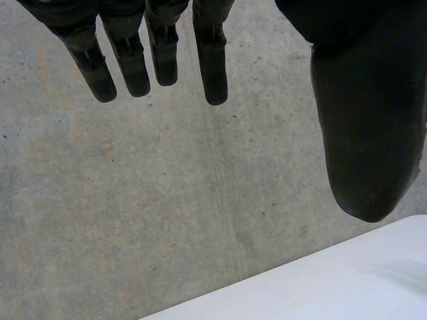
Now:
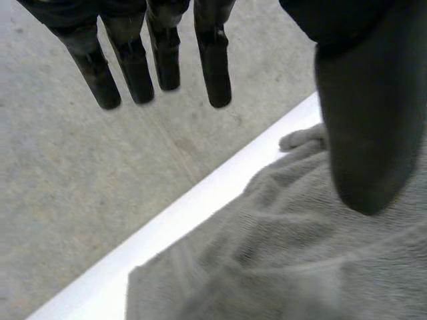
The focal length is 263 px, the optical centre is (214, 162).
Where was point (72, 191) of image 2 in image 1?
[135, 249]
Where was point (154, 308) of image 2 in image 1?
out of view
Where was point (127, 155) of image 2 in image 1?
[191, 232]
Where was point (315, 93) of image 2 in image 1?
[389, 223]
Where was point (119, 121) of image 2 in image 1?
[196, 200]
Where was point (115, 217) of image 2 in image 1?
[159, 285]
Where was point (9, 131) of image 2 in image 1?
[109, 183]
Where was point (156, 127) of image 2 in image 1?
[225, 214]
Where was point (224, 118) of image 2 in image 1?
[290, 223]
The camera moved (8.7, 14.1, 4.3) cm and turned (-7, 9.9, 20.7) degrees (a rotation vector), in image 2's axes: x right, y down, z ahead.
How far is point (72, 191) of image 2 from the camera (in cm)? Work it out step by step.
Match in image 1: (135, 249)
Lens distortion: small
With the camera's turn undone = (135, 249) rotated by (7, -9.9, -20.7) degrees = (119, 250)
Disparity in y = 250 - 191 = 59 px
Pixels from centre = 250 - 162 = 88 px
Depth = (focal length * move down - pixels from centre * move ahead) / disparity = (263 * 14.1 - 88 * 4.3) / 59 = (3708.3 - 378.4) / 59 = 3329.9 / 59 = 56.4 cm
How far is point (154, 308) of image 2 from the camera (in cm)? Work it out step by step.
Match in image 1: out of view, so can't triangulate
Depth: about 26.3 cm
